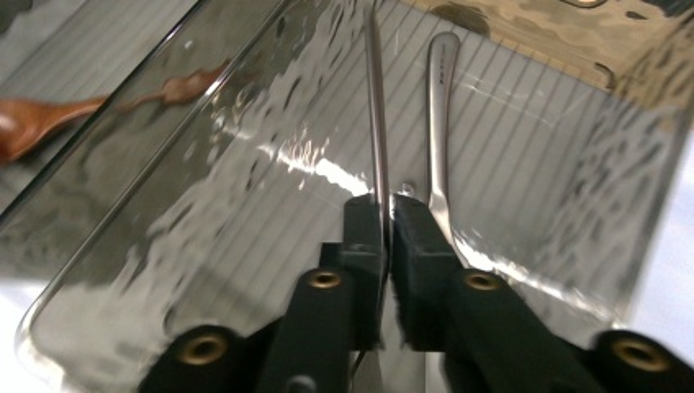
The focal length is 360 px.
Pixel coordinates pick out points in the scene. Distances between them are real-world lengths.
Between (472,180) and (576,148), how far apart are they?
0.06 metres

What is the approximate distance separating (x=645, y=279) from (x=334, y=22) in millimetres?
205

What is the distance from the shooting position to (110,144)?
13.8 cm

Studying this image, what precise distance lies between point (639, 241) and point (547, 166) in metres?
0.09

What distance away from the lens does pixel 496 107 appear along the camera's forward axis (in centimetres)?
20.8

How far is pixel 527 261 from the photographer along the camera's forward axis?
17.9cm

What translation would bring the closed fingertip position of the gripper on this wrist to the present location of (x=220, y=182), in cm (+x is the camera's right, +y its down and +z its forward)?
(-6.8, -1.3, 5.4)

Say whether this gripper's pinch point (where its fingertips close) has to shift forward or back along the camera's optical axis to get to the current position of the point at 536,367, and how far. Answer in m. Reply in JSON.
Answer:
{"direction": "back", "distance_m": 0.063}

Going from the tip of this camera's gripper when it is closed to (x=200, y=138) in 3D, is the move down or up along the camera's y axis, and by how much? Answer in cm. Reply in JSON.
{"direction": "up", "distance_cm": 2.9}

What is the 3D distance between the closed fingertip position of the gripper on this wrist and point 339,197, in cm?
8.2

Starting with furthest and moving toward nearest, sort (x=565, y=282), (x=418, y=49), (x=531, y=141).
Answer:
(x=418, y=49)
(x=531, y=141)
(x=565, y=282)

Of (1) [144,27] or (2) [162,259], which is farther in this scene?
(1) [144,27]

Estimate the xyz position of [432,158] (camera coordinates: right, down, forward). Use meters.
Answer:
(0.047, -0.021, 0.195)

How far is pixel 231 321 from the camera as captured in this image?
17.7 cm

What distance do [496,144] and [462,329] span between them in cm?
16.2

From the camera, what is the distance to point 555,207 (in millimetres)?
188

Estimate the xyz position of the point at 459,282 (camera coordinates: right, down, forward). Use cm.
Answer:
(2.2, 1.7, 7.0)

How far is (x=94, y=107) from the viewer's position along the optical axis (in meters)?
0.20

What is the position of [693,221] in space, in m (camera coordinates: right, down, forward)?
(0.179, 0.013, 0.183)

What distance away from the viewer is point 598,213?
0.15 m

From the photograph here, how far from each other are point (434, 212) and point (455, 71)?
0.09m

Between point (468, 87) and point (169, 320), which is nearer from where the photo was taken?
point (169, 320)

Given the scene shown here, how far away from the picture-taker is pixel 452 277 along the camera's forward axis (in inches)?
2.81

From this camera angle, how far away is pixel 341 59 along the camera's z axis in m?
0.22

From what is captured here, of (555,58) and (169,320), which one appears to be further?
(555,58)

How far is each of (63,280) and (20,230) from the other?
0.03 metres

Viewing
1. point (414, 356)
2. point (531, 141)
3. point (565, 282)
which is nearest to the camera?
point (565, 282)
